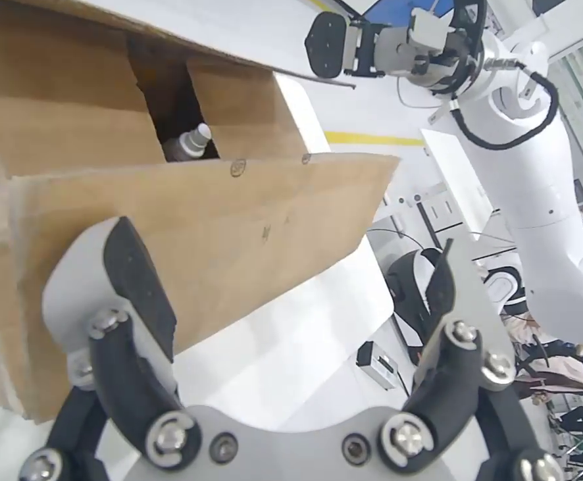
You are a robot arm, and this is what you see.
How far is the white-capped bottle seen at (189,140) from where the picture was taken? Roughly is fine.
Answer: 278 millimeters
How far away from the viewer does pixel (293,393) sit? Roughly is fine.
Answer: 448 millimeters
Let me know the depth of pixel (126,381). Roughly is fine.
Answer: 71 millimeters
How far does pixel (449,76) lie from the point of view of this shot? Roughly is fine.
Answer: 297 millimeters
